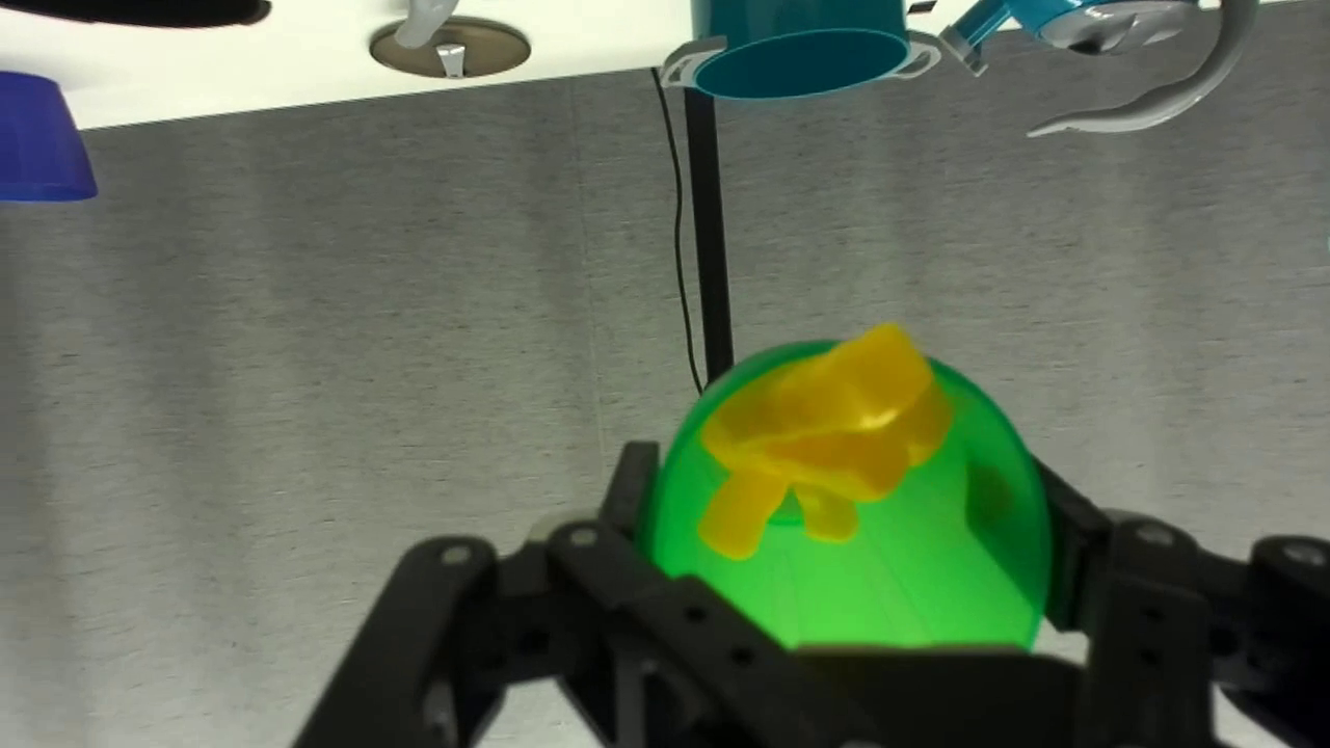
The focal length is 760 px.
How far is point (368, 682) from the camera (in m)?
0.088
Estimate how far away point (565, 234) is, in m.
1.063
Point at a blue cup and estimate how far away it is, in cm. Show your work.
Pixel: (44, 157)
Endpoints: (48, 79), (48, 201)
Span in pixels = 201 - 79 = 122 px
Actual span: about 8.3 cm
Depth = focal length * actual span / span in pixels = 760 * 8.3 / 122 = 51.7 cm
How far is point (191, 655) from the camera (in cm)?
115.6
